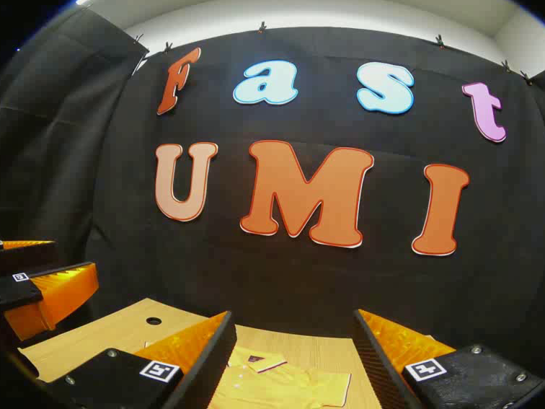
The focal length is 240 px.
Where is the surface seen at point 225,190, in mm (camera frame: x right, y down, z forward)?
(-145, -48, 699)

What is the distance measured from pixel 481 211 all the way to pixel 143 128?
1.244 m

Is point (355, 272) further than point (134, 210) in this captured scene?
No

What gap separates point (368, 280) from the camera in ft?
2.009

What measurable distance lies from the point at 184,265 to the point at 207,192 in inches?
11.86

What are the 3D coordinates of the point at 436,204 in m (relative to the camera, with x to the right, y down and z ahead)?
(0.478, -0.005, 0.557)

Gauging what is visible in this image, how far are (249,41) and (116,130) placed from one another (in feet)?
2.077

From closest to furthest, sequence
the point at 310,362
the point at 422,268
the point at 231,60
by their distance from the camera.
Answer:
the point at 310,362
the point at 422,268
the point at 231,60

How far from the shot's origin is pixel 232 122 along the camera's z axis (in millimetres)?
694

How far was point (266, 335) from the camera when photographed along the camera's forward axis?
2.097 ft

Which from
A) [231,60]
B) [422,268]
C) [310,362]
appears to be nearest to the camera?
[310,362]

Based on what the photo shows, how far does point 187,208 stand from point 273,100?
481 millimetres

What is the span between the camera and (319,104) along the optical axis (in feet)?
2.078

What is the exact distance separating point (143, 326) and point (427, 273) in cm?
92.2

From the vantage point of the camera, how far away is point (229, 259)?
705 mm

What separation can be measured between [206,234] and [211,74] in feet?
2.134

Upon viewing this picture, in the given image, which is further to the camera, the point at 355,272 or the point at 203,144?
the point at 203,144

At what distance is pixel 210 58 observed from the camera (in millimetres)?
716

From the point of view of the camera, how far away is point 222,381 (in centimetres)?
36.6

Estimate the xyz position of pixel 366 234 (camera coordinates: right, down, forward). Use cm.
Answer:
(26.3, 9.6, 60.7)

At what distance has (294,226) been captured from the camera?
650mm

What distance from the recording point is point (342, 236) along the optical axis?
0.621 m
